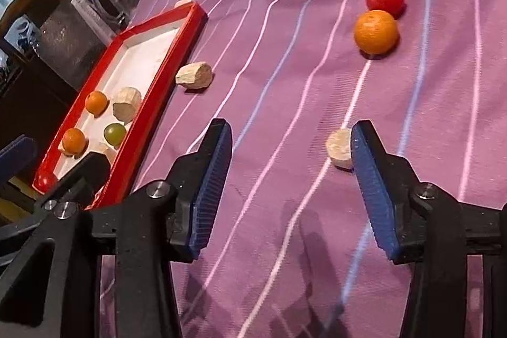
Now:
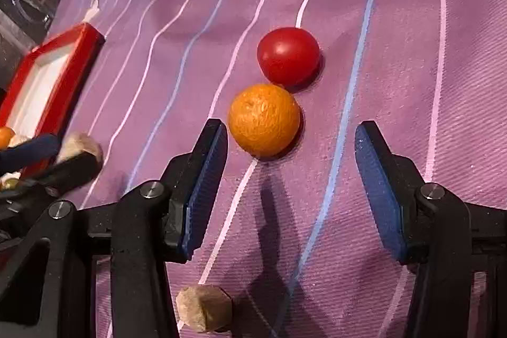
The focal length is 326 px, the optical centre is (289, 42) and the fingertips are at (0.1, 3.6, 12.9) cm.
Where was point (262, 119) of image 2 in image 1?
[380, 24]
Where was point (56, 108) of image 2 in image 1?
[171, 64]
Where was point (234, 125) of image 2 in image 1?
[362, 30]
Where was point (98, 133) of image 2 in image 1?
[220, 74]
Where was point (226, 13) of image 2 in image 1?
out of view
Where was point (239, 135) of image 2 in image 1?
[364, 36]
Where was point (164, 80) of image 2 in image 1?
[283, 31]
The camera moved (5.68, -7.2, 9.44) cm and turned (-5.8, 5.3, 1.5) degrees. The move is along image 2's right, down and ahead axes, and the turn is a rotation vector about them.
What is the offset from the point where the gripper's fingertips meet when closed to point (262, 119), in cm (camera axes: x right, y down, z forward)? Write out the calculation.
In image 1: (380, 24)
Lens distortion: small
With the camera's turn undone = (380, 24) rotated by (5.8, -5.3, -1.5) degrees = (348, -11)
Shift in y = -11 - 119 = -130 px
Pixels from centre = -11 - 42 = -53 px
Depth = (focal length × move down - pixels from centre × move ahead) / shift = (326 × (-7.2) - (-53) × 9.44) / (-130) = (-2347.2 - (-500.32)) / (-130) = -1846.88 / (-130) = 14.2 cm
Right of the camera = (x - centre x) × depth / focal length = (262 - 289) × 14.2 / 326 = -1.2 cm
Down from the camera = (y - centre y) × depth / focal length = (119 - 42) × 14.2 / 326 = 3.4 cm
Offset = (right, down, depth) - fingertips = (-1.2, 3.4, 14.2) - (0.1, 3.6, 12.9) = (-1.3, -0.2, 1.3) cm
Would the fingertips close on that exact spot? maybe
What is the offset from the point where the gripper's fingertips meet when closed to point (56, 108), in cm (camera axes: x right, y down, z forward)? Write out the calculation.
In image 1: (171, 64)
Lens distortion: too large to triangulate
Depth ≈ 24.7 cm
Right of the camera ≈ -22.1 cm
Down from the camera ≈ 6.3 cm
Offset = (right, down, depth) - fingertips = (-22.1, 6.3, 24.7) - (0.1, 3.6, 12.9) = (-22.2, 2.7, 11.8) cm
Would the fingertips close on that exact spot? no
